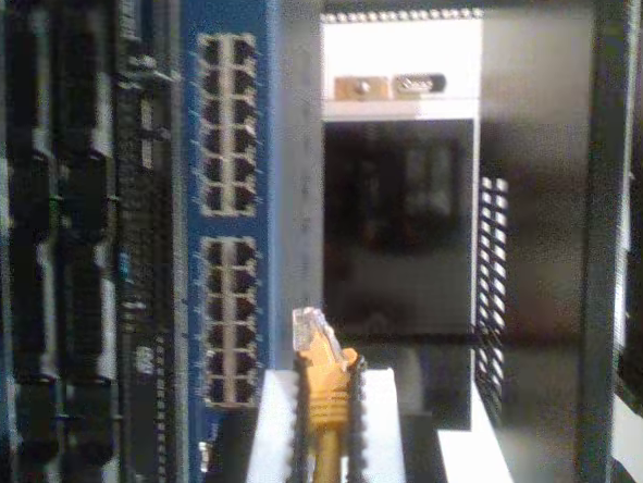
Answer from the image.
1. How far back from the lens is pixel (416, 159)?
Approximately 283.7cm
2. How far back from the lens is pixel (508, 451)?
Approximately 50.2cm
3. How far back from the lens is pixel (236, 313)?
Approximately 33.5cm
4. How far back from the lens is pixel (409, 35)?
Approximately 282.2cm
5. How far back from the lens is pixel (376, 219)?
Approximately 286.2cm
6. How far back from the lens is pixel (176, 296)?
Approximately 32.7cm
